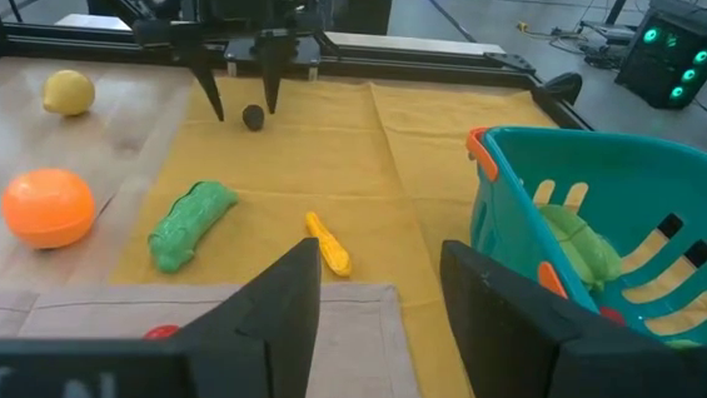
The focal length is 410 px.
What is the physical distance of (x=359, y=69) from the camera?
1.818 feet

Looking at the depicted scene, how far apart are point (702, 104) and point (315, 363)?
3618 mm

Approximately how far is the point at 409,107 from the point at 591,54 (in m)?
3.607

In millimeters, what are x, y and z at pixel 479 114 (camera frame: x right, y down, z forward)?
(154, -104, 505)

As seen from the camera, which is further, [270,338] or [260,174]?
[260,174]

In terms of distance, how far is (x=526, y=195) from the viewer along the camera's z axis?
213mm

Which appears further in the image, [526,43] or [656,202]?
[526,43]

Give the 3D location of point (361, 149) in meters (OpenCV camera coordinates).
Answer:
(0.007, -0.050, 0.416)

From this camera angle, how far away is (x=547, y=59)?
10.597 ft

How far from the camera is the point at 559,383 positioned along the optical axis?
0.198 ft

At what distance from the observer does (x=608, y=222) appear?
0.328m

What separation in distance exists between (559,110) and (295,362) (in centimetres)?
52.3

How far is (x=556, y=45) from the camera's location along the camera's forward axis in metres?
3.563

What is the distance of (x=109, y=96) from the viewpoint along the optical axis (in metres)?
0.446

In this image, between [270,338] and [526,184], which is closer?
[270,338]

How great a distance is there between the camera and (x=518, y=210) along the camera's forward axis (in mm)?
213

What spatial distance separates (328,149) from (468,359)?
33.4 centimetres

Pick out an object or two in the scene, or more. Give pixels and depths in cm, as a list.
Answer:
- teal basket (601, 214): 33.0 cm
